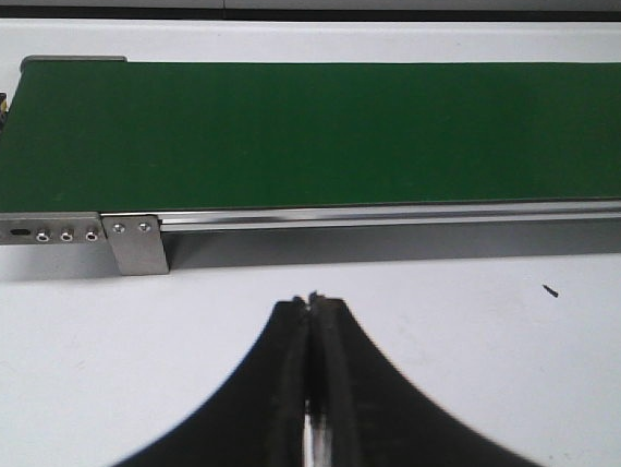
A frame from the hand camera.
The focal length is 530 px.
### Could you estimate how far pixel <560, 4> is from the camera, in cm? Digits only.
63.8

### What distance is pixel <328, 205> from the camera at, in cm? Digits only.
35.9

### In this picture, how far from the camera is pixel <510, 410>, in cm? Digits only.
36.1

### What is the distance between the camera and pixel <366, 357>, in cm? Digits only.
9.2

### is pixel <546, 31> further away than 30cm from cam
yes

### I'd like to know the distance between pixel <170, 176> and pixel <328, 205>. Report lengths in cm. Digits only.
10.9

